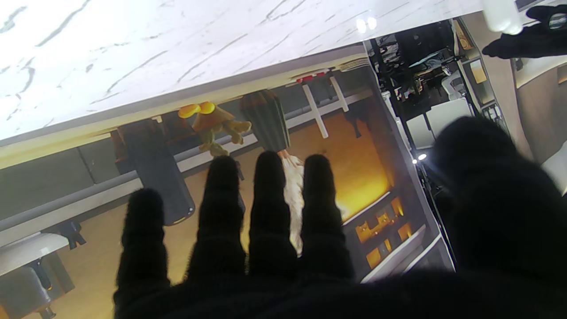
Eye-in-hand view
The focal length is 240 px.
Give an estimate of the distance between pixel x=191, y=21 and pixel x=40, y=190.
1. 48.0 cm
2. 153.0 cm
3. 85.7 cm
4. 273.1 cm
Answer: 1.
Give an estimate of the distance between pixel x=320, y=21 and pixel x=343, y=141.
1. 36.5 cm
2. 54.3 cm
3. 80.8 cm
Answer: 2.
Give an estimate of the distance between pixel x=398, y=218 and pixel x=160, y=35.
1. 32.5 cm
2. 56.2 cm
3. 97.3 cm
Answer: 3.
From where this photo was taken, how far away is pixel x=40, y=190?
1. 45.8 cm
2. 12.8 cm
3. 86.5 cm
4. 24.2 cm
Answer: 1.
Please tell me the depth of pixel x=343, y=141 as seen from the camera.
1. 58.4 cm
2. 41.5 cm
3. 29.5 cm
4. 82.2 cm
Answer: 4.
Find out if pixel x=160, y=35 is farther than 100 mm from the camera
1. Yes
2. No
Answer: 1.
